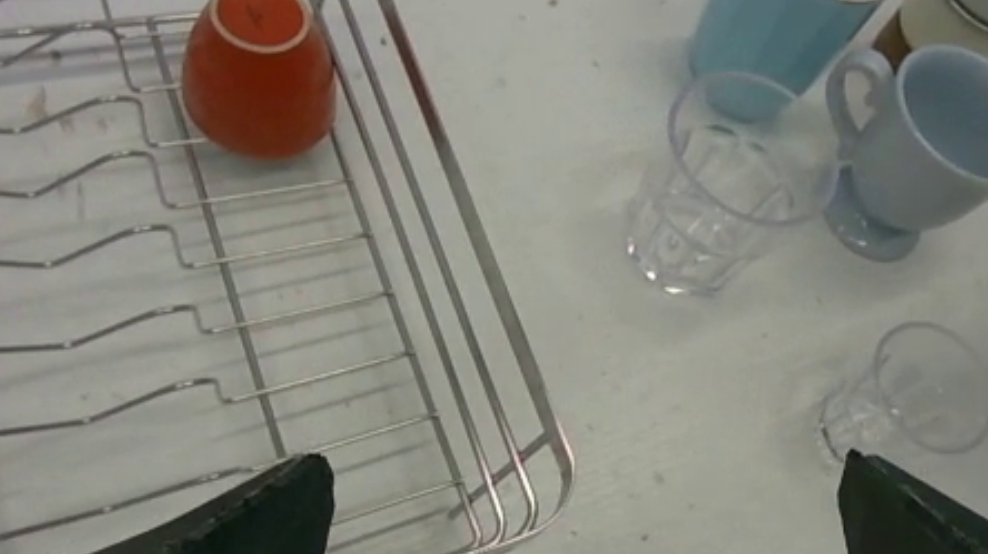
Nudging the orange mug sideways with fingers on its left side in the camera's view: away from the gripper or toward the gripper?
Toward the gripper.
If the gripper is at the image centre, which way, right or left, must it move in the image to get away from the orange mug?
Right.
